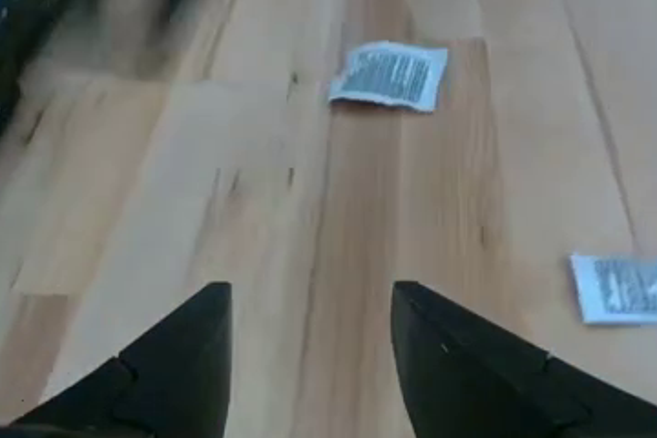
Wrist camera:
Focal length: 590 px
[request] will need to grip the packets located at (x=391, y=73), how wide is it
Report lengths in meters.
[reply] 0.053 m
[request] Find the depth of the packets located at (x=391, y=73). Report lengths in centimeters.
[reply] 31.1 cm
